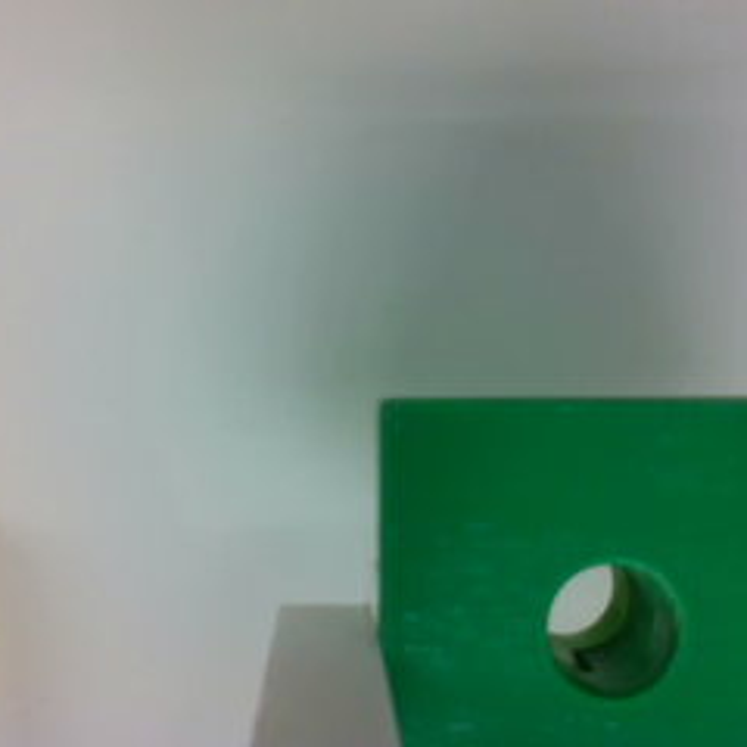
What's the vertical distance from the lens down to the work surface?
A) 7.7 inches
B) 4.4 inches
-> A) 7.7 inches
